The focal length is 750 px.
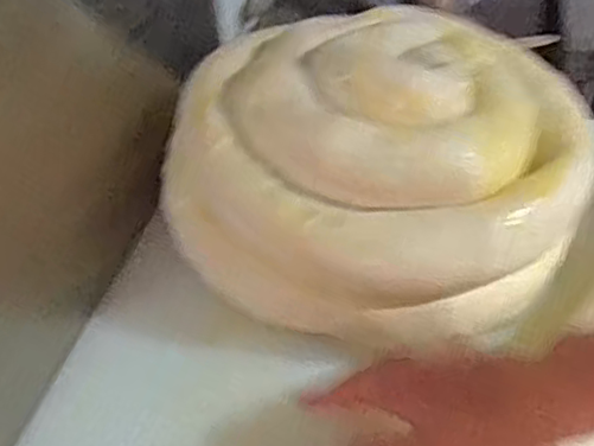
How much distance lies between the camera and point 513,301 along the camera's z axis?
596 millimetres

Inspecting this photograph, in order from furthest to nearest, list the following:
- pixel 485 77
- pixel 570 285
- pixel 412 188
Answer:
pixel 570 285 → pixel 485 77 → pixel 412 188

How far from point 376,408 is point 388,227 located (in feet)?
0.45

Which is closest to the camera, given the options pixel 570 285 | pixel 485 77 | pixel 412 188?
pixel 412 188

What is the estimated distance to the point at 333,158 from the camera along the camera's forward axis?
553 mm

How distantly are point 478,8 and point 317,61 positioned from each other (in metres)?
0.96

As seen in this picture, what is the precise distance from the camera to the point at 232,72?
0.64 metres

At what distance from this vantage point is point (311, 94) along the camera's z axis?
57.2cm

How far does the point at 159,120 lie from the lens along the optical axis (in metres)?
0.74

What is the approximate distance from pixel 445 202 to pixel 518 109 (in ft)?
0.41

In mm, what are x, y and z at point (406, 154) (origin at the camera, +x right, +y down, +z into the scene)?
(79, -50, 545)

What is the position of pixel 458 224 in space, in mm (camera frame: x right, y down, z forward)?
(117, 1, 546)

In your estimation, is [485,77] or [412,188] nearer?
[412,188]

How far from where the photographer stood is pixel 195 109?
644 mm

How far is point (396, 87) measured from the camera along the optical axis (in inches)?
22.07

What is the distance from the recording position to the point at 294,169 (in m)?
0.56

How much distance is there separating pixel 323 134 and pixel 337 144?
0.01 meters

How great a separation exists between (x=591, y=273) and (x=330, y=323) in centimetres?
30.0

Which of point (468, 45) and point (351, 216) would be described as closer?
point (351, 216)

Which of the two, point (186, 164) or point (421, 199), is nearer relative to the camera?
point (421, 199)

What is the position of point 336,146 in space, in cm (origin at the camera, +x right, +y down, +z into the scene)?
(2.9, -5.6, 55.4)

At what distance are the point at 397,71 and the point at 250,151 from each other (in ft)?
0.42

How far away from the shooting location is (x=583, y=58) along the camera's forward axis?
3.339ft
